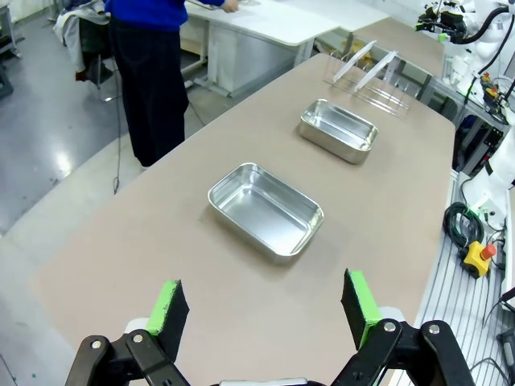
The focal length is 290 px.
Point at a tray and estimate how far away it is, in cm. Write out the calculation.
Pixel: (270, 213)
Edge pixels: (225, 177), (307, 241)
Apparent span = sqrt((307 - 225)^2 + (241 - 177)^2) = 104 px
Physical span ≈ 18.7 cm
Depth = focal length * physical span / apparent span = 290 * 18.7 / 104 = 52.1 cm
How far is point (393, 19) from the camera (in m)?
2.411
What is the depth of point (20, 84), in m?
2.163
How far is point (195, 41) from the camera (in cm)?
240.1
